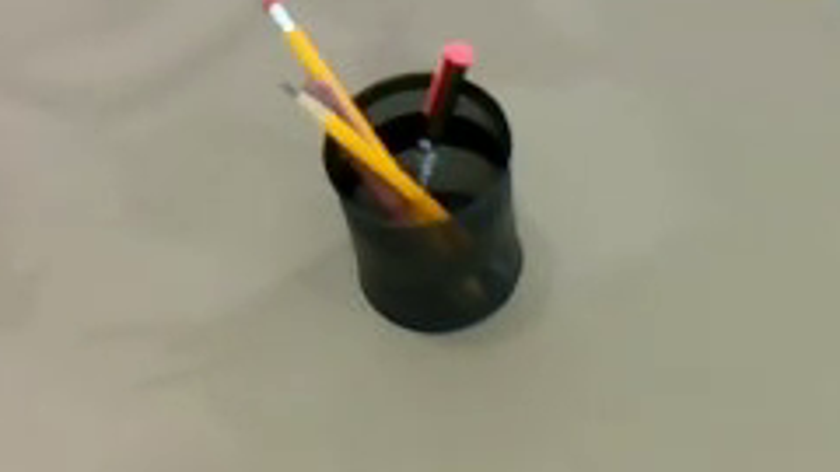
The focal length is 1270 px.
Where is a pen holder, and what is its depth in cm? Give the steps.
Pixel: (432, 277)
Edge pixels: (410, 74), (433, 329)
Apparent size = sqrt((433 - 410)^2 + (329 - 74)^2) = 256 px
Real size ≈ 12.0 cm
Depth = focal length * real size / apparent size = 1270 * 12.0 / 256 = 59.5 cm
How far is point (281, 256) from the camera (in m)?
0.628
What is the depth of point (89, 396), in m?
0.594
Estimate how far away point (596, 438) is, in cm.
58.7
